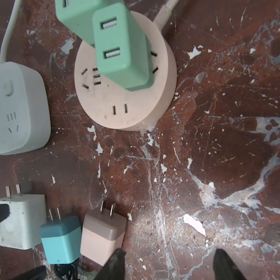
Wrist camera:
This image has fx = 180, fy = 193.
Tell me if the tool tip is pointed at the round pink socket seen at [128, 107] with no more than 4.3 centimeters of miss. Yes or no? no
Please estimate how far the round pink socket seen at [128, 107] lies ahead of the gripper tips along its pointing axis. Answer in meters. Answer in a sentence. Along where the gripper points, the separation between its tips and the round pink socket seen at [128, 107] is 0.108 meters.
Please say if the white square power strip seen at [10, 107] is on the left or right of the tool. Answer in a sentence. The lateral correction needed for the white square power strip seen at [10, 107] is to the left.
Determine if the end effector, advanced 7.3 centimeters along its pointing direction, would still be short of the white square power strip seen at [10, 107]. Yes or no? yes
